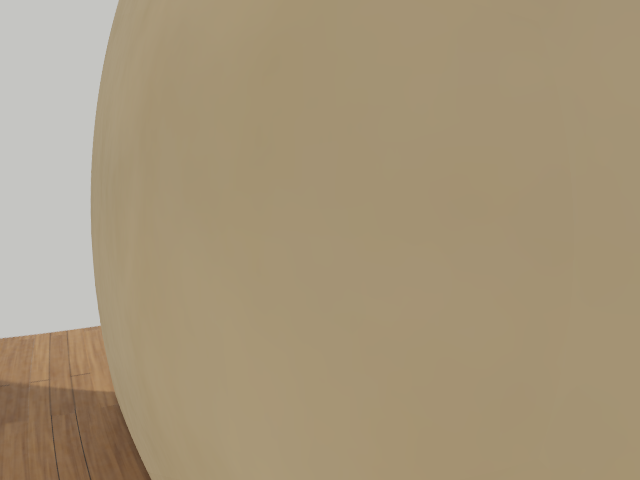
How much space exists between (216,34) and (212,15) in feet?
0.081

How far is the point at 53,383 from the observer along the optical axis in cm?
127.5

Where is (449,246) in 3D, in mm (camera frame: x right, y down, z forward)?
(32, 2, 75)

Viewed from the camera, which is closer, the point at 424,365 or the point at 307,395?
the point at 424,365

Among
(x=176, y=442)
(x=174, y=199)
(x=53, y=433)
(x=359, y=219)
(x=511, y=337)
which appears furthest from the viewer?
(x=53, y=433)

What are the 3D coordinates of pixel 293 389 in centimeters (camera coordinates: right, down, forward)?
(-1.1, 6.3, 12.7)

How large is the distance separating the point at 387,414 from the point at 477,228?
0.064m

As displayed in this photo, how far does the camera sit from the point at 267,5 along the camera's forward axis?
0.411 feet

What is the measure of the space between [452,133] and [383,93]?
0.025 meters

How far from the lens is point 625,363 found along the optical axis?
4.3 centimetres

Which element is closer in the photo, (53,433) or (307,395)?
(307,395)

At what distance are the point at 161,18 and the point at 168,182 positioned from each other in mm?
227

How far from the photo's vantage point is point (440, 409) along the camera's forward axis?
0.077 meters

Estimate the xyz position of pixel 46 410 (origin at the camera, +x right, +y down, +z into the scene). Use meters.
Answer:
(-1.388, 0.865, 1.056)

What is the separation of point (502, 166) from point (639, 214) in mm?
33

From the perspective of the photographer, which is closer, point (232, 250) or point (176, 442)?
point (232, 250)

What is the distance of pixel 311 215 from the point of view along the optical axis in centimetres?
11.1

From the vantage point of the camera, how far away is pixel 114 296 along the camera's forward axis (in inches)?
23.23

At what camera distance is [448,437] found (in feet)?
0.246

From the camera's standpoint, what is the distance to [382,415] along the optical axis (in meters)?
0.093

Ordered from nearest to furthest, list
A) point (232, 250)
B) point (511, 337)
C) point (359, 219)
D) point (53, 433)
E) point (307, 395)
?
point (511, 337) → point (359, 219) → point (307, 395) → point (232, 250) → point (53, 433)

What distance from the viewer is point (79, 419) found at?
1.092 metres

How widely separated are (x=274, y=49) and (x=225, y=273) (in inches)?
4.40
